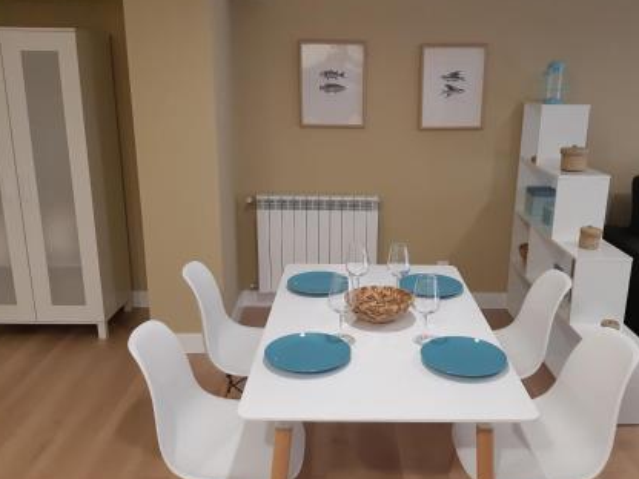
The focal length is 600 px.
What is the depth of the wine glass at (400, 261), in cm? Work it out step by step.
Endpoints: (395, 242), (399, 286)
Actual size ~ 17.5 cm
Size in the image = sqrt((399 - 395)**2 + (286 - 242)**2) = 44 px
Depth = focal length * actual size / size in the image = 600 * 17.5 / 44 = 238.6 cm
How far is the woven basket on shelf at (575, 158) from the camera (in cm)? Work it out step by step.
Endpoints: (560, 158), (587, 158)
Actual size ~ 14.9 cm
Size in the image = 587 - 560 = 27 px
Depth = focal length * actual size / size in the image = 600 * 14.9 / 27 = 331.1 cm
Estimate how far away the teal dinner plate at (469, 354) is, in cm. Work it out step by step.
Endpoints: (420, 354), (507, 360)
Actual size ~ 27.7 cm
Size in the image = sqrt((507 - 420)**2 + (360 - 354)**2) = 87 px
Depth = focal length * actual size / size in the image = 600 * 27.7 / 87 = 191.0 cm
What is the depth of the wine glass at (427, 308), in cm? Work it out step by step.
Endpoints: (424, 273), (428, 339)
Actual size ~ 22.2 cm
Size in the image = sqrt((428 - 424)**2 + (339 - 273)**2) = 66 px
Depth = focal length * actual size / size in the image = 600 * 22.2 / 66 = 201.8 cm
